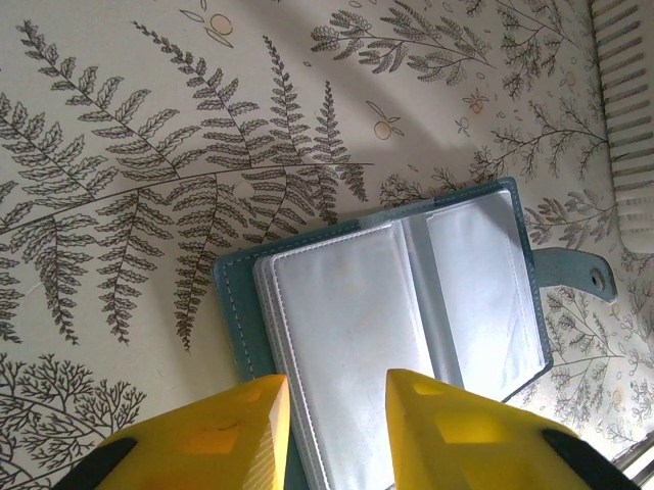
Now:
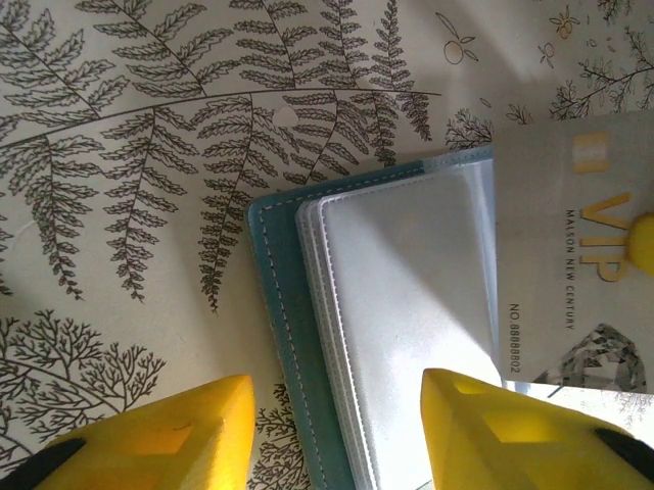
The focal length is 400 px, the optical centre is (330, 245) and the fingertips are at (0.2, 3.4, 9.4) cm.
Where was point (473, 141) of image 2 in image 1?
[404, 199]
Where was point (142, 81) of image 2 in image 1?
[129, 169]
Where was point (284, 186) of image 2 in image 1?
[244, 245]
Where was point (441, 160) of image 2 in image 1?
[376, 217]
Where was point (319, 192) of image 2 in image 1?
[272, 249]
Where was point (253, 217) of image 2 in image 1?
[218, 272]
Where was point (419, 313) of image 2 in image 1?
[361, 345]
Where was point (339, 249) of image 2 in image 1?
[290, 295]
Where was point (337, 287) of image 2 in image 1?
[289, 326]
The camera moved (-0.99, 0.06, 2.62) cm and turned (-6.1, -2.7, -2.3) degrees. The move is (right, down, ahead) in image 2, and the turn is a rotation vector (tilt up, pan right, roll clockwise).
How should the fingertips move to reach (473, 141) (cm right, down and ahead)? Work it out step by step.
Same point in image 1: (404, 199)
Lens distortion: small
Without the rotation = (404, 199) rotated by (6.1, 2.7, 2.3) degrees = (428, 158)
Parallax in x = 428 - 473 = -45 px
Pixels from centre = 428 - 330 = 98 px
Depth = (focal length × move right - pixels from centre × move ahead) / parallax = (400 × (-0.99) - 98 × 2.62) / (-45) = (-396 - 256.76) / (-45) = -652.76 / (-45) = 14.5 cm
Right of the camera = (x - centre x) × depth / focal length = (473 - 330) × 14.5 / 400 = 5.2 cm
Down from the camera = (y - centre y) × depth / focal length = (141 - 245) × 14.5 / 400 = -3.8 cm
Offset = (right, down, depth) - fingertips = (5.2, -3.8, 14.5) - (0.2, 3.4, 9.4) = (5.0, -7.2, 5.1) cm
Is that point where the fingertips would close? no
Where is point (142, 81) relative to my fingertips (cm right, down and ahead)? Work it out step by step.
Same point in image 1: (129, 169)
Lens distortion: small
Without the rotation = (129, 169) rotated by (6.1, 2.7, 2.3) degrees = (151, 118)
Parallax in y = 118 - 81 = 37 px
Pixels from centre = 118 - 245 = -127 px
Depth = (focal length × move down - pixels from centre × move ahead) / parallax = (400 × 0.06 - (-127) × 2.62) / 37 = (24 - (-332.74)) / 37 = 356.74 / 37 = 9.6 cm
Right of the camera = (x - centre x) × depth / focal length = (142 - 330) × 9.6 / 400 = -4.5 cm
Down from the camera = (y - centre y) × depth / focal length = (81 - 245) × 9.6 / 400 = -3.9 cm
Offset = (right, down, depth) - fingertips = (-4.5, -3.9, 9.6) - (0.2, 3.4, 9.4) = (-4.7, -7.3, 0.2) cm
Is that point where the fingertips would close? no
